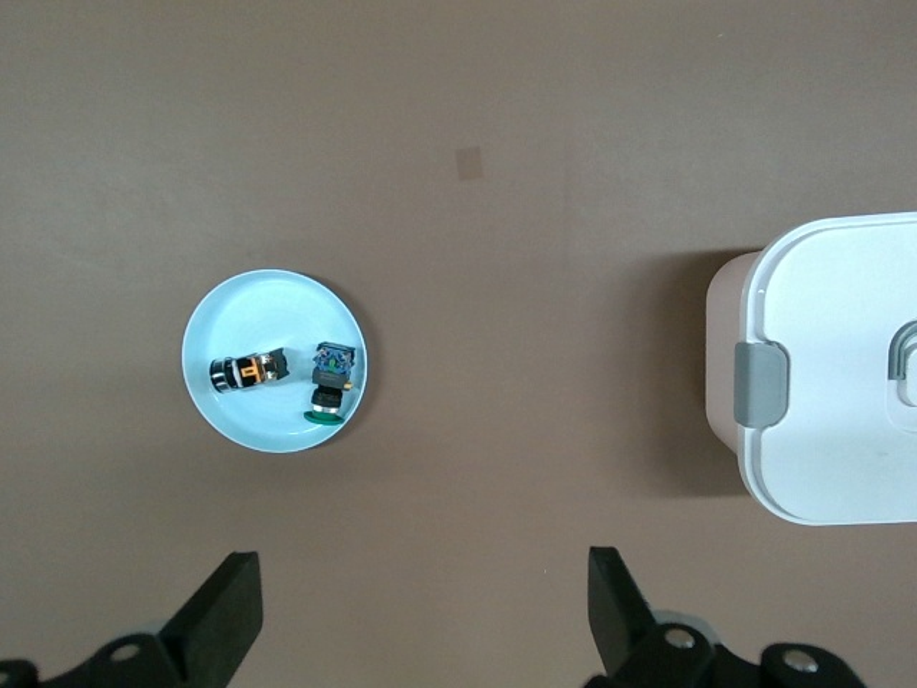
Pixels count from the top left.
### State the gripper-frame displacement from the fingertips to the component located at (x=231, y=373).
left 21 centimeters, up 1 centimeter and forward 37 centimeters

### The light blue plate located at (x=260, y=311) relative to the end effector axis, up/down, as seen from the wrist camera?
up 7 centimeters

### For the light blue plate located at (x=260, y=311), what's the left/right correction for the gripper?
left 19 centimeters

